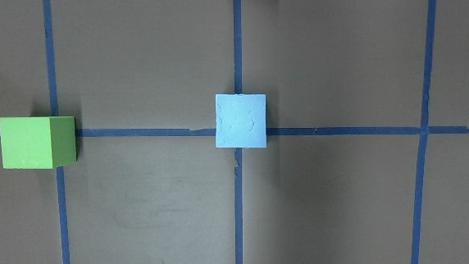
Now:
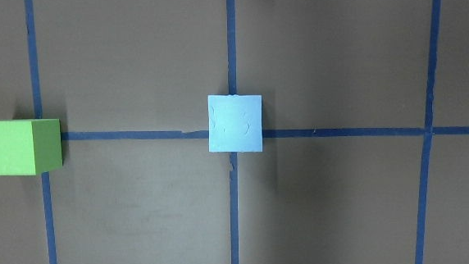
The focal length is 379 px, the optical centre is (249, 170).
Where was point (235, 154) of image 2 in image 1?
[240, 150]
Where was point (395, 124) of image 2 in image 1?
[392, 123]
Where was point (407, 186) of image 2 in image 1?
[404, 183]
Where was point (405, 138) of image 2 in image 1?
[402, 137]
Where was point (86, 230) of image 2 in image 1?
[98, 223]
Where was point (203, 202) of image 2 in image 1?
[209, 196]
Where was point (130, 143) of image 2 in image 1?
[141, 140]
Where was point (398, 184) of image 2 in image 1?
[396, 180]
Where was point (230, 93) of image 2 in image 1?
[236, 92]
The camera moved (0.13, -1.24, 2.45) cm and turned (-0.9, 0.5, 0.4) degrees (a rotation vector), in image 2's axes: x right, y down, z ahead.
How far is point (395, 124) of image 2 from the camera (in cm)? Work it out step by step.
Same point in image 1: (392, 123)
Lens distortion: small
Without the rotation = (392, 123) rotated by (0.9, -0.5, -0.4) degrees = (388, 116)
Shift in y = 116 − 124 = -8 px, too small to triangulate
Depth ≈ 46.6 cm
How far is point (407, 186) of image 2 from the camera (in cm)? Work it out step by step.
Same point in image 1: (404, 183)
Lens distortion: small
Without the rotation = (404, 183) rotated by (0.9, -0.5, -0.4) degrees = (400, 176)
Shift in y = 176 − 186 = -10 px
Pixels from centre = 176 − 170 = 6 px
Depth = (focal length × move down − pixels from centre × move ahead) / shift = (379 × (-1.24) − 6 × 2.45) / (-10) = (-469.96 − 14.7) / (-10) = -484.66 / (-10) = 48.5 cm
